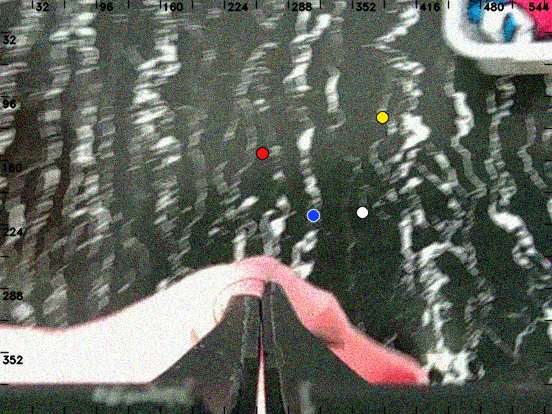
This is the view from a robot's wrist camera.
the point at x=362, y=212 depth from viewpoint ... 578 millimetres.
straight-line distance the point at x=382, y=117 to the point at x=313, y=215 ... 138 millimetres.
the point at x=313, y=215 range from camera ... 595 millimetres.
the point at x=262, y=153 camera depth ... 638 millimetres.
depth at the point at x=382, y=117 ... 603 millimetres.
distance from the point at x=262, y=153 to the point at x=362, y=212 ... 145 millimetres.
